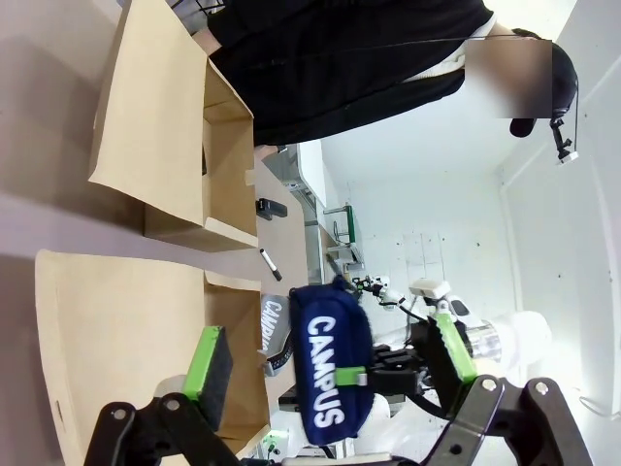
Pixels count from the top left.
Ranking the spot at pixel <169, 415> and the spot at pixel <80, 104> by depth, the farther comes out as the spot at pixel <80, 104>.
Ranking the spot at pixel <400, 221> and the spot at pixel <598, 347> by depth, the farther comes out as the spot at pixel <400, 221>.
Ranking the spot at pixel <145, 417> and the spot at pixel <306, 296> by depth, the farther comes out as the spot at pixel <306, 296>.
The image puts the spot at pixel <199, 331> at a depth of 0.356 meters.
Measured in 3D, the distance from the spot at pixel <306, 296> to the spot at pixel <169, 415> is 0.329 meters.
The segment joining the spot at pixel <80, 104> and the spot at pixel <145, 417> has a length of 0.350 meters.
